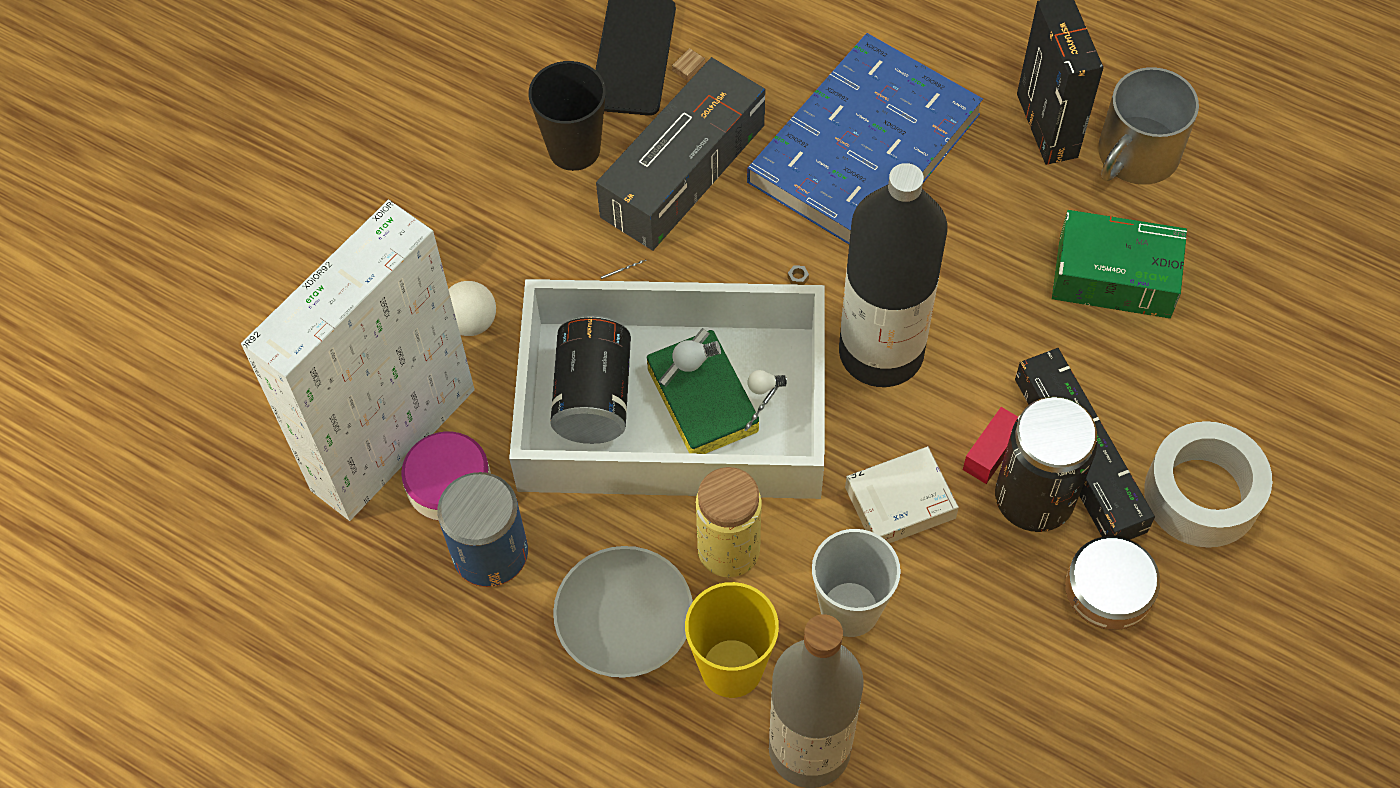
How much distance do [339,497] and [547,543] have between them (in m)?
0.20

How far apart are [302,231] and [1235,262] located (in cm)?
98.7

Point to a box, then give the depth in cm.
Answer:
(1120, 264), 190.7 cm

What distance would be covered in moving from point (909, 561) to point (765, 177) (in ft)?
1.48

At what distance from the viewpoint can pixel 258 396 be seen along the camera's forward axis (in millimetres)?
1910

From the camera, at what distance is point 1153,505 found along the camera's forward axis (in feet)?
5.97

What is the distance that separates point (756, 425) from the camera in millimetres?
1861

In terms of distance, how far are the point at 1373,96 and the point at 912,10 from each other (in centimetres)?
51.5

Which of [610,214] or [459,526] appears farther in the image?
[610,214]

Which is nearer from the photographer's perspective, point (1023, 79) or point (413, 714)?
point (413, 714)

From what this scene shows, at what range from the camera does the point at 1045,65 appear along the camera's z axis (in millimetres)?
1951

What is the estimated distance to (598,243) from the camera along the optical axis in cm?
198.9

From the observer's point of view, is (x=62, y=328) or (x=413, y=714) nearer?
(x=413, y=714)

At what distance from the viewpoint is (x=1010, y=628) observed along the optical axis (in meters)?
1.78

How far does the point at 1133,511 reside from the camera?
1792mm

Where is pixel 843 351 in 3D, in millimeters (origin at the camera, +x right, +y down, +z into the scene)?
(145, -43, 1895)

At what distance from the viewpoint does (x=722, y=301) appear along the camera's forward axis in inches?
74.37

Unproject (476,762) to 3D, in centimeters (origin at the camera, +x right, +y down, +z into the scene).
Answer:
(-20.6, 34.0, 172.8)
